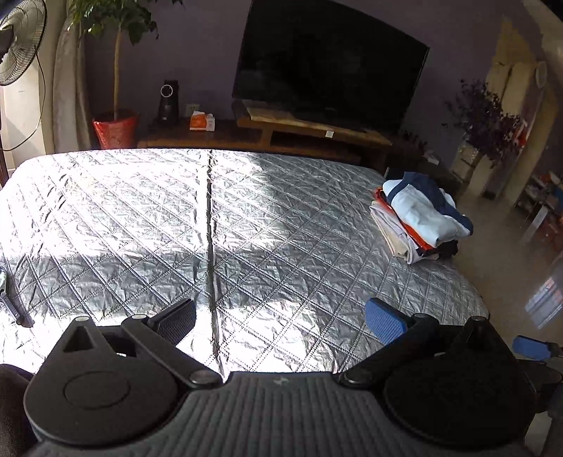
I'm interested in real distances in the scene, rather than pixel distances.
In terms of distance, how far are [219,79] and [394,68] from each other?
3.186 feet

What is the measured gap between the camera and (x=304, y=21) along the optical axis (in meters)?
0.92

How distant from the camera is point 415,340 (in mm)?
76

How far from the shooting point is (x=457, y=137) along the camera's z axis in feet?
5.85

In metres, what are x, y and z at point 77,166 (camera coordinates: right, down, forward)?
(-0.568, -0.206, 0.562)

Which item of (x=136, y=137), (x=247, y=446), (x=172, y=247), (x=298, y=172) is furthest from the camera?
(x=136, y=137)

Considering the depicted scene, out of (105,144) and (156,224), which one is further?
(105,144)

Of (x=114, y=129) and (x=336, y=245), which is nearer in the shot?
(x=336, y=245)

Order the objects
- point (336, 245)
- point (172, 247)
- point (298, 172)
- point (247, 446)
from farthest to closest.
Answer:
point (298, 172), point (336, 245), point (172, 247), point (247, 446)

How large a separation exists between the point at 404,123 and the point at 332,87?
766 mm

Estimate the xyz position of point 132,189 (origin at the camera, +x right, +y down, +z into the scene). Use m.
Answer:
(-0.337, -0.116, 0.533)

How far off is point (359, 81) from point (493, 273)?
1464 mm

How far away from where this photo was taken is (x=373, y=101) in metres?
1.30

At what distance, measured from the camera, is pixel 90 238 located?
40.1cm

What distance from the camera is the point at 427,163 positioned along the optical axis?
1.72 metres

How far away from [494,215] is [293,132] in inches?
97.79

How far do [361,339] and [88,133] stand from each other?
1433mm

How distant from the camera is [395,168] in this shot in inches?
57.67

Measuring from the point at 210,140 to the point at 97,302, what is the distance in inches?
38.89

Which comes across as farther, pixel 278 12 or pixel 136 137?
pixel 136 137

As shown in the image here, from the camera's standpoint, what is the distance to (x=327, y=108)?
1.29 metres

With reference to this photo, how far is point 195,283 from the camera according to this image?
0.39 m

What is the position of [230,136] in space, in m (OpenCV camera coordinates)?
(-0.235, -0.499, 1.195)
